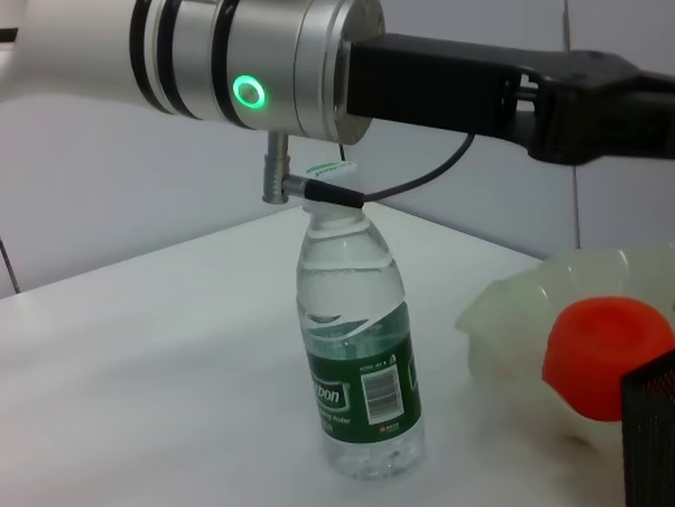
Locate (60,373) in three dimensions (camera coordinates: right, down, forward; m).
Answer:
(-0.225, 0.098, 0.653)

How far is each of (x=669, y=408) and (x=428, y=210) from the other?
23.21 inches

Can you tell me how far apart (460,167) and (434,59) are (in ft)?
1.573

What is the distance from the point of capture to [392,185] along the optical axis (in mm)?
917

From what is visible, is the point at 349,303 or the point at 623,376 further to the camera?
the point at 349,303

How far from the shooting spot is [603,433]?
0.397m

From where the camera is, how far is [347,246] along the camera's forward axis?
16.04 inches

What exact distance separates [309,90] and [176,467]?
0.279m

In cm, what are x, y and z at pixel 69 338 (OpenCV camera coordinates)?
(-23.9, 7.6, 71.7)

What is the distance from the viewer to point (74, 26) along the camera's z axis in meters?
0.346

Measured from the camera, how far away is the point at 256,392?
0.569 m

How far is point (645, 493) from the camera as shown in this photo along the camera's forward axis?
0.311 meters

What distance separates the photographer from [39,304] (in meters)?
0.812

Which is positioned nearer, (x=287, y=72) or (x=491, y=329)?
(x=287, y=72)

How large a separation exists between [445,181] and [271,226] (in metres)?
0.227

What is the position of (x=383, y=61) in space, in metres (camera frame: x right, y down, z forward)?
(0.019, -0.076, 0.317)

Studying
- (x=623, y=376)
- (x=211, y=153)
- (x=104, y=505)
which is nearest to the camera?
(x=623, y=376)

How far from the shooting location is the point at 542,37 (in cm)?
62.5

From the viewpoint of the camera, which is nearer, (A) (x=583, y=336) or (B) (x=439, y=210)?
(A) (x=583, y=336)

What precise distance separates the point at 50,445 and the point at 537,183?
1.443 ft

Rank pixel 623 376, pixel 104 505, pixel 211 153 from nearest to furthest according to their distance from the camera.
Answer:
pixel 623 376
pixel 104 505
pixel 211 153

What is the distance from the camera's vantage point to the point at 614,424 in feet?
1.243

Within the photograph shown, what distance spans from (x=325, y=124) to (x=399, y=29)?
497 mm
